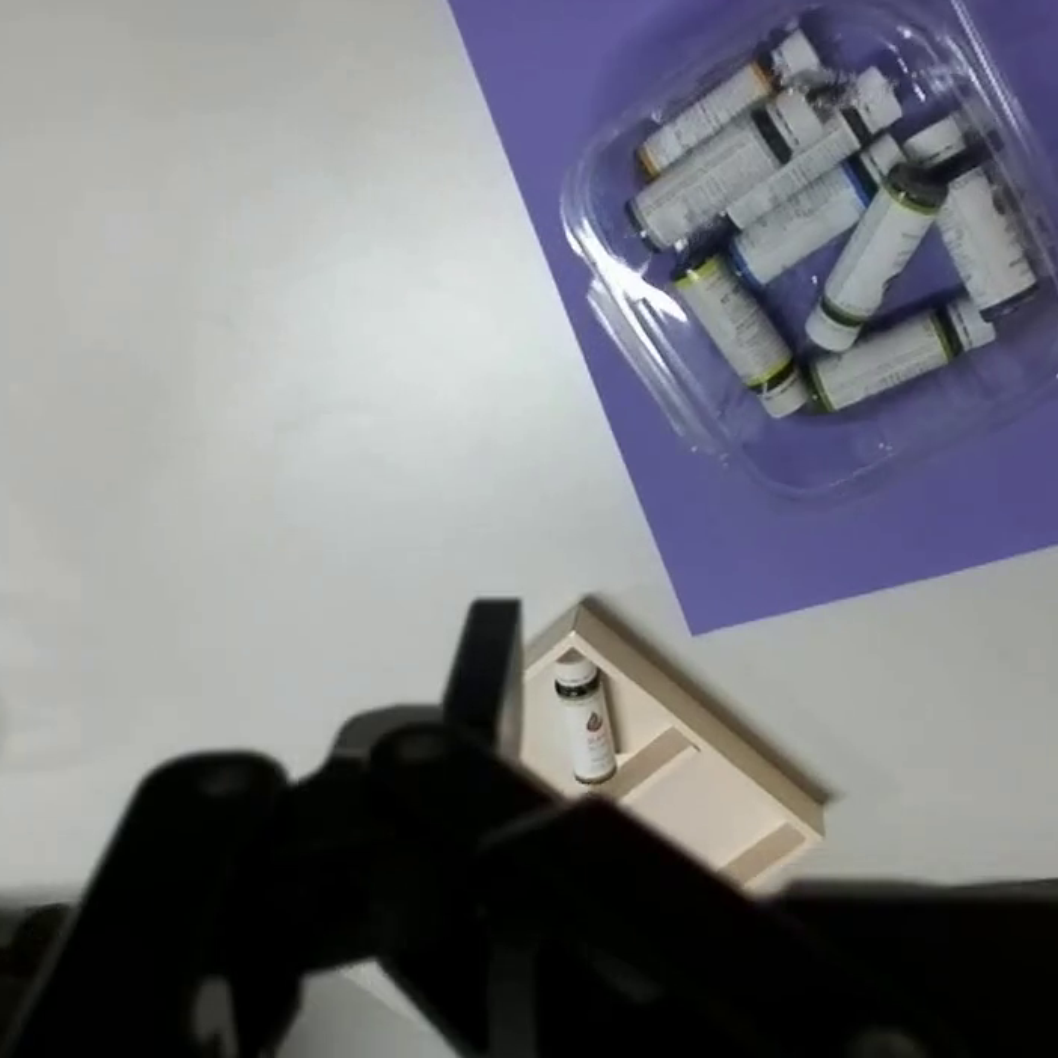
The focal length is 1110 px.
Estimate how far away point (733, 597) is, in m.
0.547
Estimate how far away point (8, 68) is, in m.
0.463
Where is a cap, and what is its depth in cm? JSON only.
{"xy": [574, 671], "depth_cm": 54.8}
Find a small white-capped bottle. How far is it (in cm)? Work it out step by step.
Pixel: (782, 65)
Opposite edges: (638, 159), (813, 48)
Size in pixels = sqrt((813 - 638)^2 + (159 - 48)^2) = 207 px
Actual size: about 7.7 cm
Depth = focal length * actual size / size in pixels = 1110 * 7.7 / 207 = 41.3 cm
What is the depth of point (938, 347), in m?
0.453
